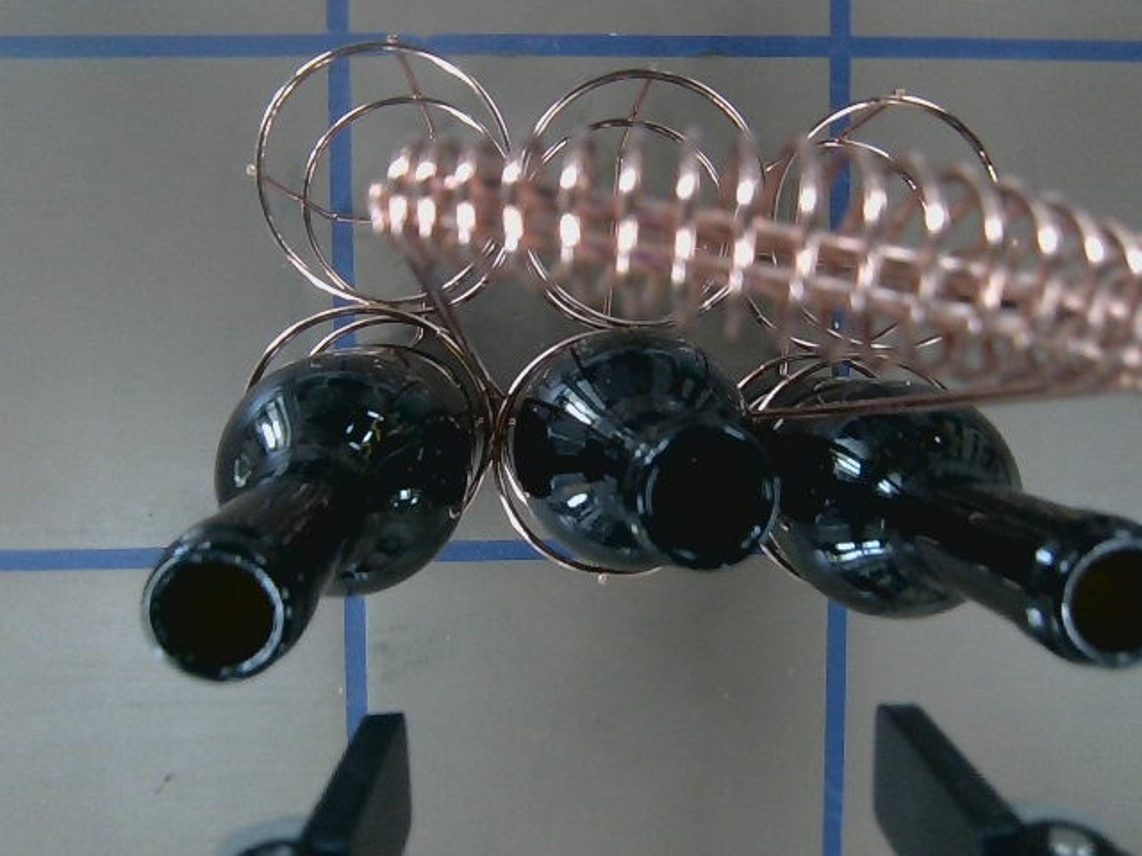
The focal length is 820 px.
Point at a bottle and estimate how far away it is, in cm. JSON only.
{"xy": [636, 462], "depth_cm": 15.1}
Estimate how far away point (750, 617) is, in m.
0.408
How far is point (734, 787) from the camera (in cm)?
41.4
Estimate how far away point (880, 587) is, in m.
0.243
